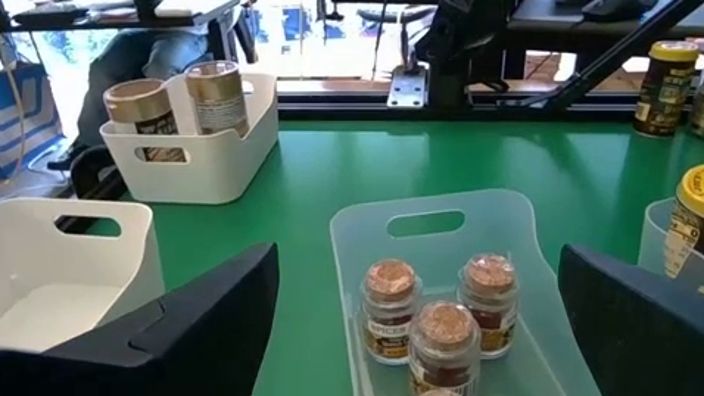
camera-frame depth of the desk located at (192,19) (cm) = 181.5
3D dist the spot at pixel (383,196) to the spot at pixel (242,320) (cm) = 41.8
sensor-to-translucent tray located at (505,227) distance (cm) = 32.9
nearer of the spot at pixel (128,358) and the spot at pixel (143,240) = spot at pixel (128,358)
